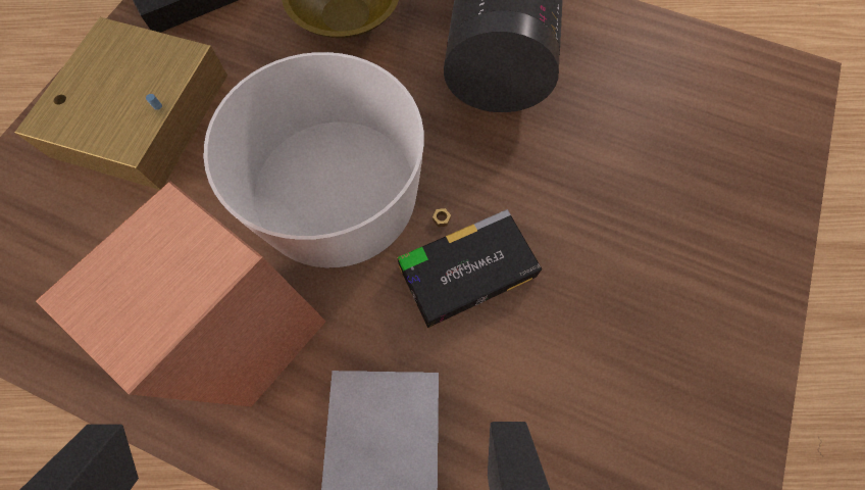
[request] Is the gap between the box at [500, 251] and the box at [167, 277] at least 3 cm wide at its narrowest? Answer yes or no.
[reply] Yes.
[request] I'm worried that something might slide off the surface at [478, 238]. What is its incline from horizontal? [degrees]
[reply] 0°.
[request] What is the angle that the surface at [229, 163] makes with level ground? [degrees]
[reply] 85°.
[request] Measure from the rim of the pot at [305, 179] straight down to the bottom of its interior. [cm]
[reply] 5 cm.
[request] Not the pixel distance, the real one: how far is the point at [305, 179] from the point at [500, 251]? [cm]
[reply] 13 cm.
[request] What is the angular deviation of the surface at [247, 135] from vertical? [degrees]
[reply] 5°.
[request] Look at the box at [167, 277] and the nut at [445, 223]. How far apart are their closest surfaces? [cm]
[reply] 9 cm.
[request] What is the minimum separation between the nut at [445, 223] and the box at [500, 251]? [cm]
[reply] 1 cm.
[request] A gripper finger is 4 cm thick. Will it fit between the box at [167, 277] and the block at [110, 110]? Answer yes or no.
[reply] Yes.
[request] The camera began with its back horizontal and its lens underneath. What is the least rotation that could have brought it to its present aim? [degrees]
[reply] 21°.
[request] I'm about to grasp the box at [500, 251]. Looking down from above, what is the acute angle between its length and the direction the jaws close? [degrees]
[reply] 25°.
